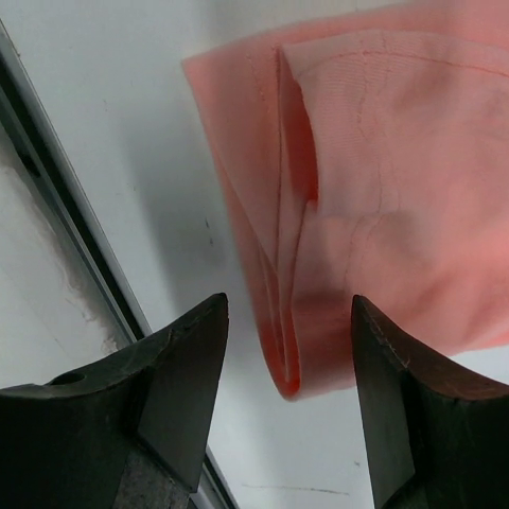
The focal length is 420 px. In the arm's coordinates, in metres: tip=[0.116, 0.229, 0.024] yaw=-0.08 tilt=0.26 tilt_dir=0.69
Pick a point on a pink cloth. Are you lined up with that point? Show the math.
Pink cloth: at (425, 158)
Where the gripper would land: (286, 294)
Offset right in the image: about 0.046 m
Offset up in the image: about 0.049 m
Image right, in the arm's axes = (cos(yaw), sin(yaw)) = (cos(-0.08), sin(-0.08)) = (0.997, -0.080)
Image up, in the arm's axes = (-sin(yaw), cos(yaw)) = (0.080, 0.997)
Move = offset right * image right + offset up * image up = 0.046 * (0.997, -0.080) + 0.049 * (0.080, 0.997) = (0.050, 0.045) m
Goal = tip + move = (0.116, 0.229) + (0.050, 0.045) = (0.166, 0.274) m
Length of the move = sqrt(0.050^2 + 0.045^2) = 0.067 m
Lined up (within 0.02 m)? 0.067 >= 0.02, so no
